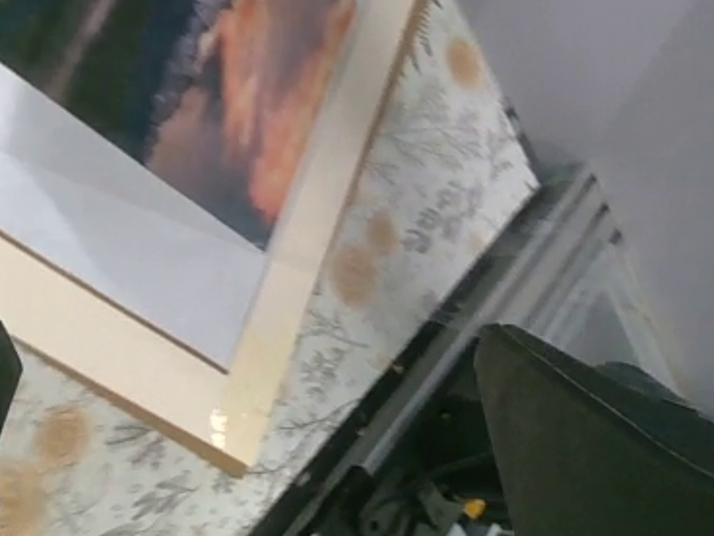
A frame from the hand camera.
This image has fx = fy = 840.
distance the surface at (447, 28) and the surface at (610, 218)
(in mm)
253 mm.
Which is nearest the camera out of the surface at (111, 204) and the surface at (610, 218)?
The surface at (111, 204).
Between the surface at (303, 515) and the surface at (522, 253), how far is it? (in mm)
292 mm.
how far apart the surface at (111, 204) and the surface at (431, 449)
(in mm)
270 mm.
camera to the surface at (528, 360) distance pls
(in mm)
128 mm.
distance from camera to the surface at (522, 253)? (in mm)
681 mm.
